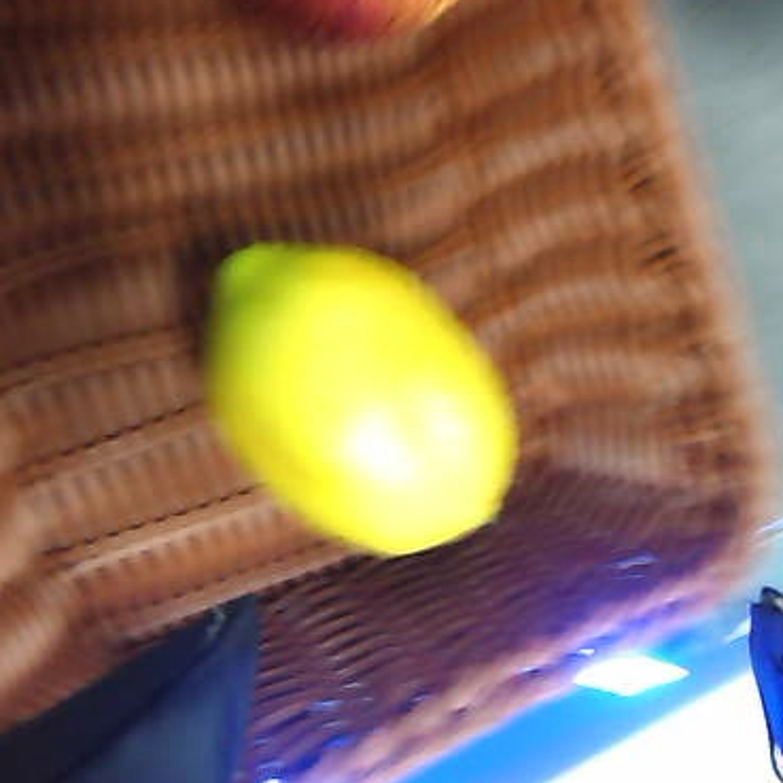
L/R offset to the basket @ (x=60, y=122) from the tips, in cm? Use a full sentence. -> Seen from the wrist camera, the basket is offset from the fingertips by 10.2 cm to the left.
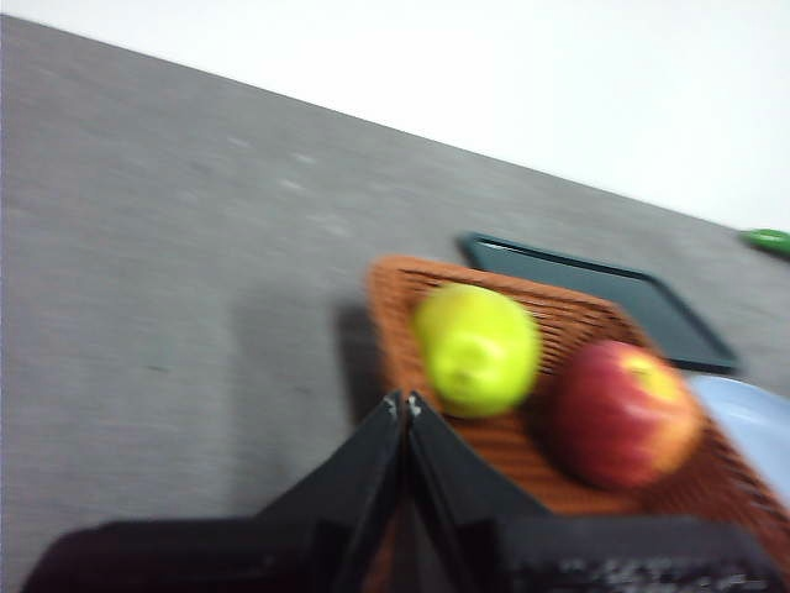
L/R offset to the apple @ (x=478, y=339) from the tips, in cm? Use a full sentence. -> Seen from the wrist camera, the apple @ (x=478, y=339) is offset from the fingertips by 3.6 cm to the right.
